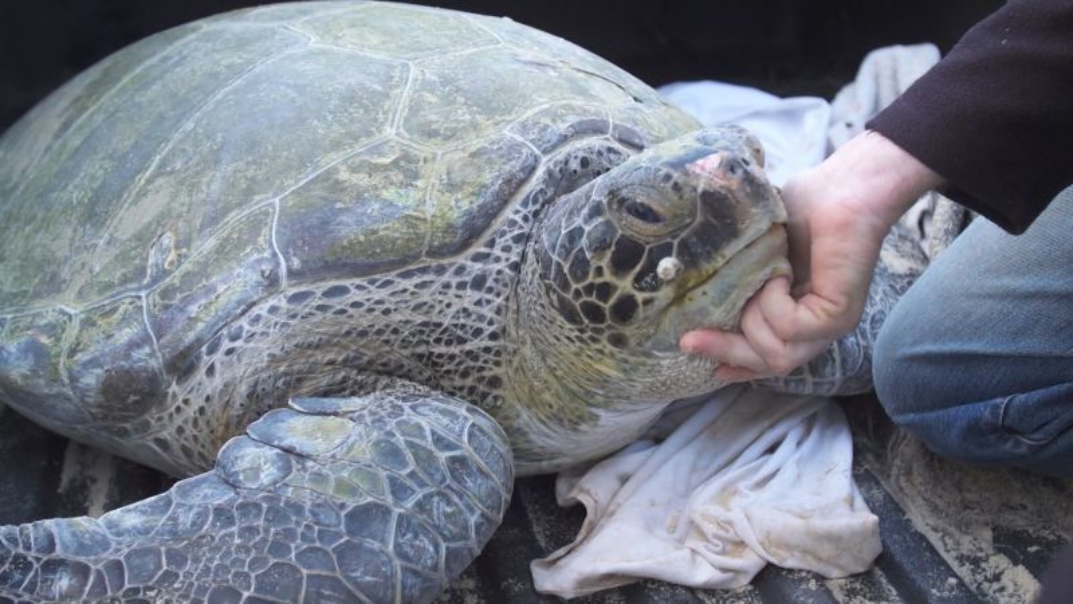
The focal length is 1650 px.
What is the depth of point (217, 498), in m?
0.985
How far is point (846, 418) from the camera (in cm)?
128.0
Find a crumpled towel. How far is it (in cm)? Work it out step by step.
Pixel: (719, 501)
Edge pixels: (534, 563), (851, 469)
Span in the image = sqrt((851 - 534)^2 + (563 - 469)^2) = 331 px
True span ≈ 23.0 cm
Depth = focal length * true span / span in the image = 1650 * 23.0 / 331 = 114.7 cm
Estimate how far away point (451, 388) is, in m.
1.134
